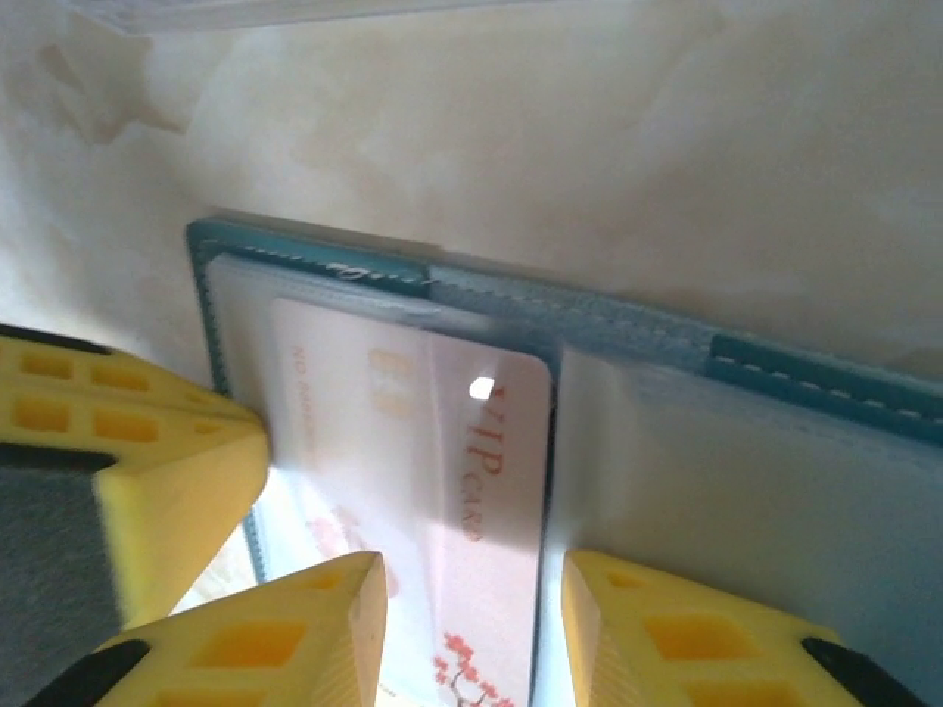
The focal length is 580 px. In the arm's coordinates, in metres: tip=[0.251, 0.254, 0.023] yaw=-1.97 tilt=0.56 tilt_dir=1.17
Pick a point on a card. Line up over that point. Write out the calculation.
Card: pixel (442, 427)
Where the gripper would land: (506, 540)
Error right in the image ~ -0.013 m
Error up in the image ~ 0.020 m
Image right, in the arm's axes = (cos(yaw), sin(yaw)) = (cos(-1.97), sin(-1.97)) = (-0.389, -0.921)
Image up, in the arm's axes = (-sin(yaw), cos(yaw)) = (0.921, -0.389)
Move = error right * image right + error up * image up = -0.013 * (-0.389, -0.921) + 0.020 * (0.921, -0.389) = (0.023, 0.004) m
Goal = tip + move = (0.251, 0.254) + (0.023, 0.004) = (0.274, 0.258) m
Length of the move = sqrt(0.023**2 + 0.004**2) = 0.023 m
Already lined up (within 0.02 m)? 0.023 >= 0.02, so no
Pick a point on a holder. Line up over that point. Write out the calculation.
Holder: pixel (825, 386)
Where the gripper would land: (506, 540)
Error right in the image ~ 0.040 m
Error up in the image ~ 0.041 m
Image right, in the arm's axes = (cos(yaw), sin(yaw)) = (cos(-1.97), sin(-1.97)) = (-0.389, -0.921)
Image up, in the arm's axes = (-sin(yaw), cos(yaw)) = (0.921, -0.389)
Move = error right * image right + error up * image up = 0.040 * (-0.389, -0.921) + 0.041 * (0.921, -0.389) = (0.022, -0.053) m
Goal = tip + move = (0.251, 0.254) + (0.022, -0.053) = (0.273, 0.201) m
Length of the move = sqrt(0.022**2 + (-0.053)**2) = 0.057 m
Already lined up (within 0.02 m)? 0.057 >= 0.02, so no
